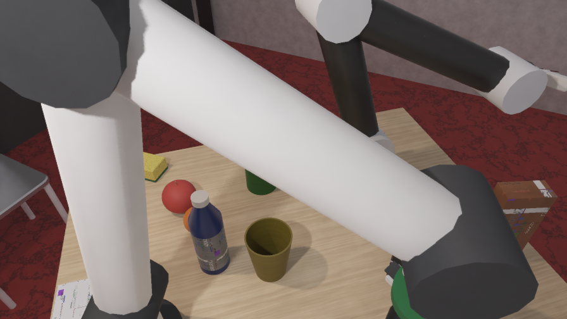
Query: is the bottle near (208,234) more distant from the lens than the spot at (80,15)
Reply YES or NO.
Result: YES.
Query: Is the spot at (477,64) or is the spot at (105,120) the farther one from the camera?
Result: spot at (477,64)
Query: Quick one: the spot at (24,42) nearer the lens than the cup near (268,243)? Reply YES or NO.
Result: YES.
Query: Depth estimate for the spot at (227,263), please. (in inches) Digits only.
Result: 29.9
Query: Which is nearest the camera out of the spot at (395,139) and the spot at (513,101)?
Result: spot at (513,101)
